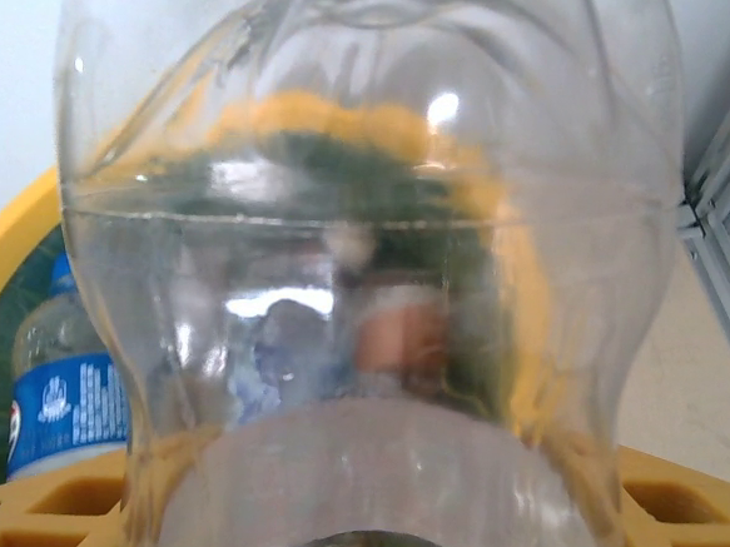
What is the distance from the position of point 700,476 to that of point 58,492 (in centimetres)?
9.1

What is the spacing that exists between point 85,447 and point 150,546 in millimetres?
159

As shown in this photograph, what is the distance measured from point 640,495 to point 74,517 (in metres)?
0.076

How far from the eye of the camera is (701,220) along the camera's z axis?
1.752 feet

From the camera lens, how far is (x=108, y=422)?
7.94 inches

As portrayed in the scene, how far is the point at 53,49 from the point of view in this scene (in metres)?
0.439

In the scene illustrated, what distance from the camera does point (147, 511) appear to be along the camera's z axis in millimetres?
64

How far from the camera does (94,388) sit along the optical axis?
0.207 m

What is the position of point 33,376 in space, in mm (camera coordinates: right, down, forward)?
(-140, 43, 209)

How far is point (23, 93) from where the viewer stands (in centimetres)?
47.8

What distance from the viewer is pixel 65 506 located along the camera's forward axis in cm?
6.9

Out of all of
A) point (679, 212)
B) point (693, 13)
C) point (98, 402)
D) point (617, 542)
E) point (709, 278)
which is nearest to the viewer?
point (617, 542)

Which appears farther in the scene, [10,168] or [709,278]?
[10,168]

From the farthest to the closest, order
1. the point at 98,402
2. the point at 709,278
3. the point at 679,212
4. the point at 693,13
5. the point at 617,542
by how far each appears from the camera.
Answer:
1. the point at 679,212
2. the point at 709,278
3. the point at 693,13
4. the point at 98,402
5. the point at 617,542

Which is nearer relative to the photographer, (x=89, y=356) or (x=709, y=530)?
(x=709, y=530)

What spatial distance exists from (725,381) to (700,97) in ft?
0.984

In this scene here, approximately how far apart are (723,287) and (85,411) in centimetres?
56.0

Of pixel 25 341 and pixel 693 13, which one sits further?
pixel 693 13

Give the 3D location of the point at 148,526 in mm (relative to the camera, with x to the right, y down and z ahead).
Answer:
(-27, 32, 62)

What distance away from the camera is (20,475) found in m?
0.192

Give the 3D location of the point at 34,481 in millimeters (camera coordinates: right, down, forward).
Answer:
(-47, 30, 71)

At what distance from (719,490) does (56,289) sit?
28.1 centimetres

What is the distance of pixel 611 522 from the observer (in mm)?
60
